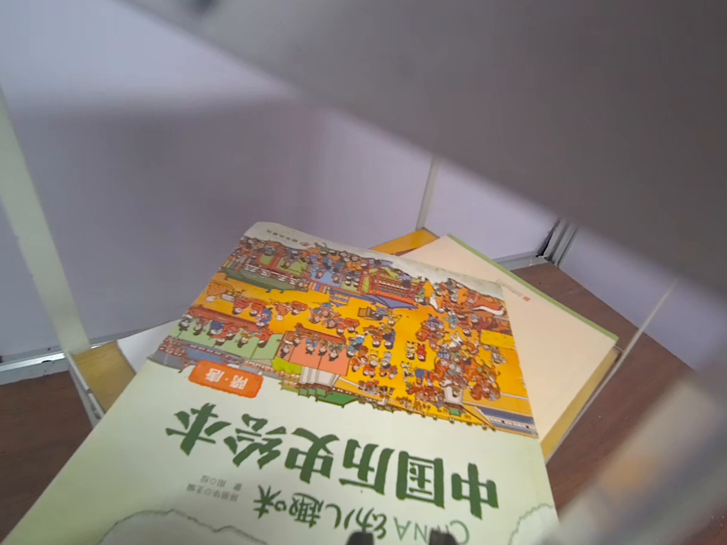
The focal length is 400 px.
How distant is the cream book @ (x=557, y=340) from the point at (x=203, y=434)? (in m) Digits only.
0.213

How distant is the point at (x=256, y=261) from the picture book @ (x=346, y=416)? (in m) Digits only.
0.117

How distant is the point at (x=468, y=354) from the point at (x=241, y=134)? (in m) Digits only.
0.296

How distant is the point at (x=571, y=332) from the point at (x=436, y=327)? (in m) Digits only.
0.101

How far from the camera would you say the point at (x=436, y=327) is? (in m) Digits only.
0.238

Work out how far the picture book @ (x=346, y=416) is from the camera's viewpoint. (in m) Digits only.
0.185

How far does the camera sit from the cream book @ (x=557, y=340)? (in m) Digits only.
0.255

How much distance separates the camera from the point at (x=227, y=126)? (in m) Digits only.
0.384

